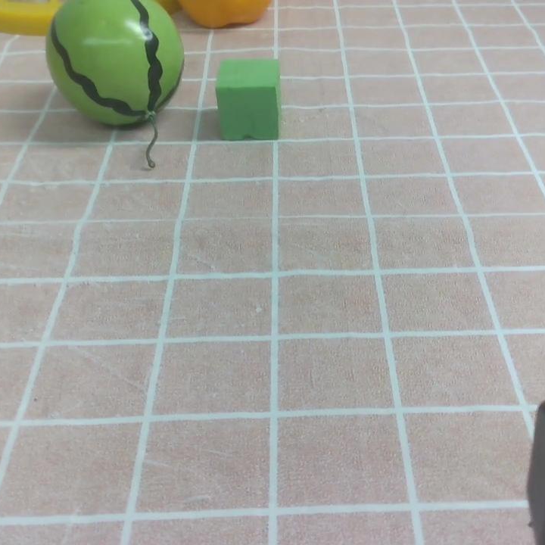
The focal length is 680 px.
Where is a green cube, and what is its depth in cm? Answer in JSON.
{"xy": [248, 99], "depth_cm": 39.7}
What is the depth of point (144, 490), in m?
0.243
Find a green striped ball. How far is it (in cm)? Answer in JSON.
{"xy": [115, 60], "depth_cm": 37.7}
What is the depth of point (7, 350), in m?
0.291
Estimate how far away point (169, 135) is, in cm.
41.9
